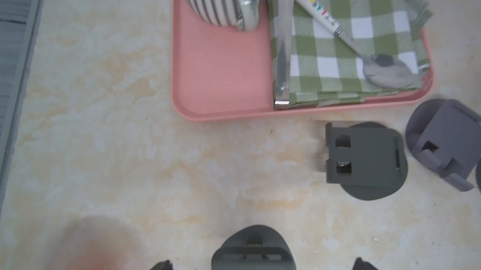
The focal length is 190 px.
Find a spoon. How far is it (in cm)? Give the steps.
Position in the image: (387, 72)
Edges: (309, 13), (406, 86)
Apparent span = √((406 − 309)² + (86 − 13)²) = 121 px
Actual span ≈ 13.4 cm
Depth = focal length × actual span ÷ apparent span = 190 × 13.4 ÷ 121 = 21.0 cm
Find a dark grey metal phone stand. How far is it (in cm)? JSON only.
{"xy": [448, 134], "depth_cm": 20.1}
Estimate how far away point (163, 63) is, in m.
0.244
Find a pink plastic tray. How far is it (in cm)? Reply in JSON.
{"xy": [221, 74], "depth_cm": 23.6}
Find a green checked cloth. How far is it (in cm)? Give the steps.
Position in the image: (369, 5)
Edges: (292, 42), (421, 42)
Apparent span = 421 − 292 = 129 px
Actual span ≈ 15.3 cm
Depth = focal length × actual span ÷ apparent span = 190 × 15.3 ÷ 129 = 22.5 cm
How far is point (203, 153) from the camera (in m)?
0.223
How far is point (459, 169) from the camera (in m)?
0.195
